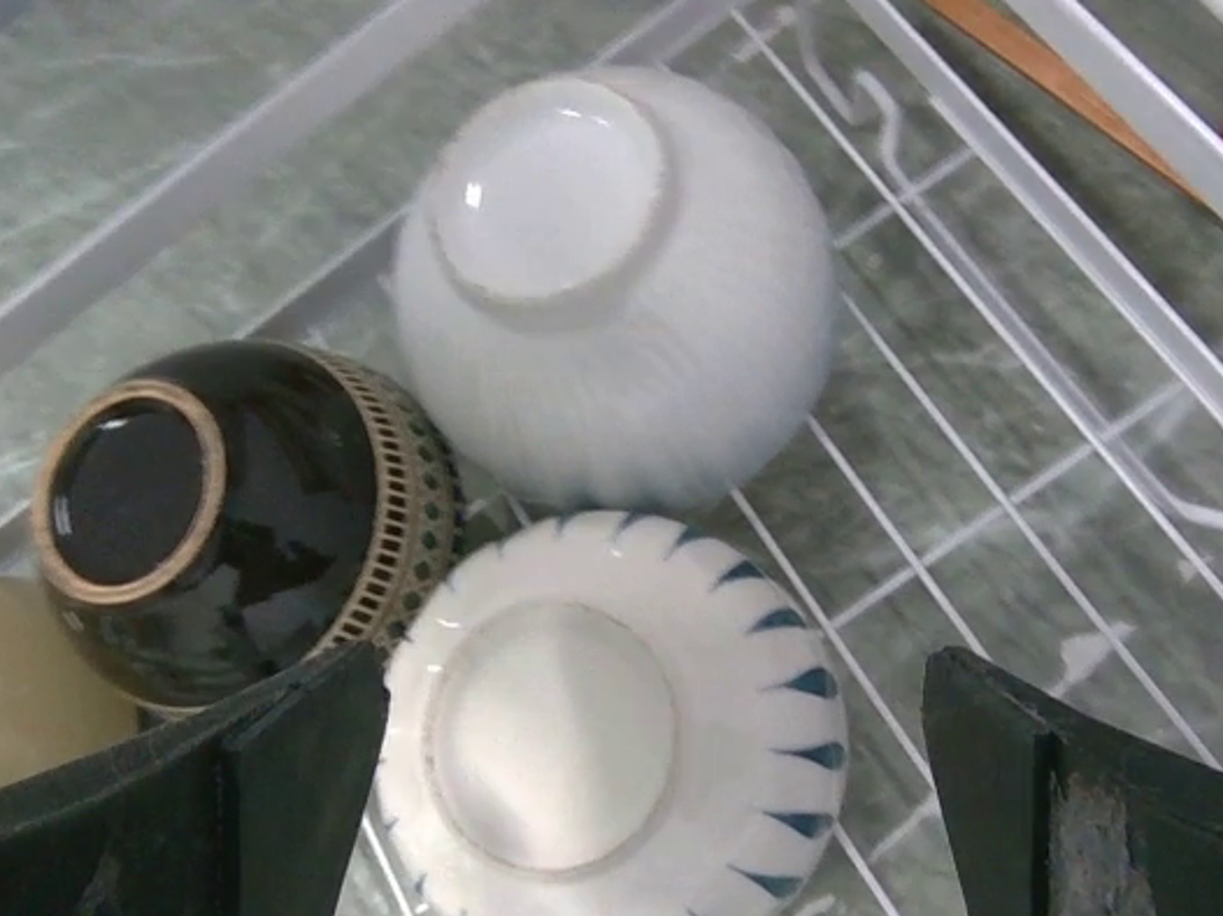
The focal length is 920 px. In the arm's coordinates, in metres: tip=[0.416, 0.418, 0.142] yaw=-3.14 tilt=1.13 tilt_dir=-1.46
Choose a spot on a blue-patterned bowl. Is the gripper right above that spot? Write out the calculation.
Blue-patterned bowl: pixel (612, 745)
Spot straight below the gripper: (715, 677)
Offset right in the image ≈ -0.020 m
Offset up in the image ≈ -0.013 m
Image right, in the arm's axes = (cos(yaw), sin(yaw)) = (cos(-3.14), sin(-3.14)) = (-1.000, -0.002)
Image up, in the arm's axes = (-sin(yaw), cos(yaw)) = (0.002, -1.000)
Move = offset right * image right + offset up * image up = -0.020 * (-1.000, -0.002) + (-0.013) * (0.002, -1.000) = (0.020, 0.013) m
Goal = tip + move = (0.416, 0.418) + (0.020, 0.013) = (0.436, 0.431) m
Length of the move = sqrt(0.020^2 + 0.013^2) = 0.024 m
Lined up (within 0.02 m)? 0.024 >= 0.02, so no
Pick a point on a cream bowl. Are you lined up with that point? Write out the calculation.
Cream bowl: pixel (612, 280)
Spot straight below the gripper: (715, 677)
Offset right in the image ≈ -0.017 m
Offset up in the image ≈ 0.080 m
Image right, in the arm's axes = (cos(yaw), sin(yaw)) = (cos(-3.14), sin(-3.14)) = (-1.000, -0.002)
Image up, in the arm's axes = (-sin(yaw), cos(yaw)) = (0.002, -1.000)
Move = offset right * image right + offset up * image up = -0.017 * (-1.000, -0.002) + 0.080 * (0.002, -1.000) = (0.017, -0.080) m
Goal = tip + move = (0.416, 0.418) + (0.017, -0.080) = (0.433, 0.338) m
Length of the move = sqrt(0.017^2 + (-0.080)^2) = 0.082 m
Lined up (within 0.02 m)? 0.082 >= 0.02, so no
